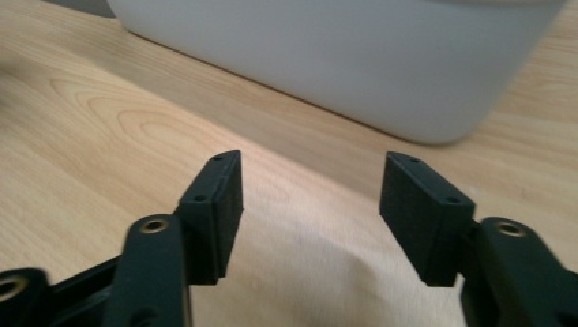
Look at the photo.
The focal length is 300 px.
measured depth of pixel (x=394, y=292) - 111 millimeters
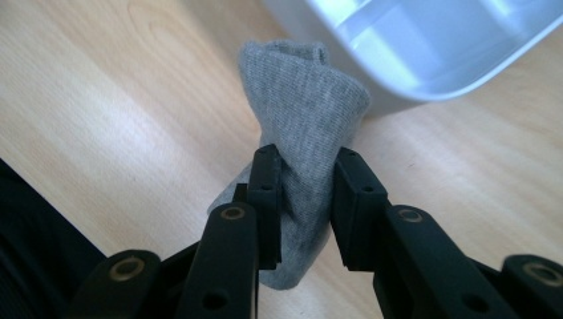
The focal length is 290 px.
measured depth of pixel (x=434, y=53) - 198 millimeters
